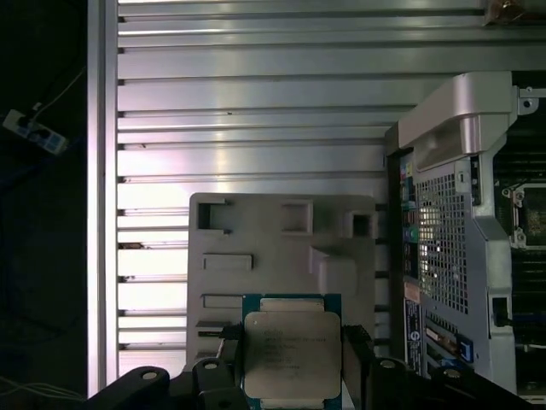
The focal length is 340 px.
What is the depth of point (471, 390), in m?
0.093
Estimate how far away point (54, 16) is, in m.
1.254
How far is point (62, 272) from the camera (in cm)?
119.5
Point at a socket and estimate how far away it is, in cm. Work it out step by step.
Position in the image: (35, 132)
Opposite edges: (6, 116), (65, 149)
Span in the image = sqrt((65 - 6)^2 + (149 - 116)^2) = 68 px
True span ≈ 24.8 cm
Depth = focal length * true span / span in the image = 340 * 24.8 / 68 = 124.0 cm
